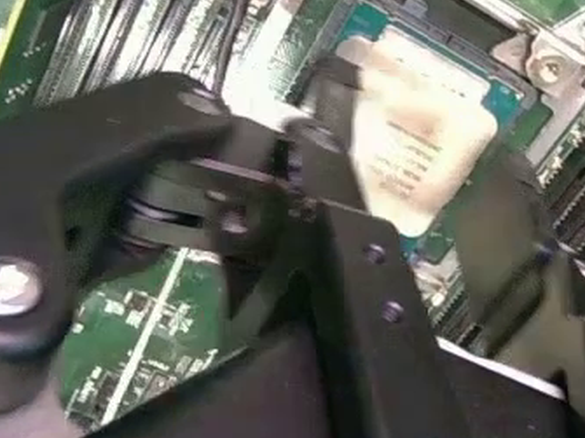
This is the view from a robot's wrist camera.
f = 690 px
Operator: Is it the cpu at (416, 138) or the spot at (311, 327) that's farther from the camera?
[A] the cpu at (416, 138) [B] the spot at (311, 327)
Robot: [A] the cpu at (416, 138)
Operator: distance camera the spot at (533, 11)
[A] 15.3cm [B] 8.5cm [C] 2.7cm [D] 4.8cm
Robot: [A] 15.3cm
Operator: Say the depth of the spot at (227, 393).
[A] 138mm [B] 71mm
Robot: [B] 71mm
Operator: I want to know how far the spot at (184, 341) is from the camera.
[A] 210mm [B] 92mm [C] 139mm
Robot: [A] 210mm
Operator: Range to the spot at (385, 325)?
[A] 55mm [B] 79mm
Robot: [B] 79mm
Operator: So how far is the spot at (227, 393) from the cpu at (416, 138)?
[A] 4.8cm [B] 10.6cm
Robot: [B] 10.6cm
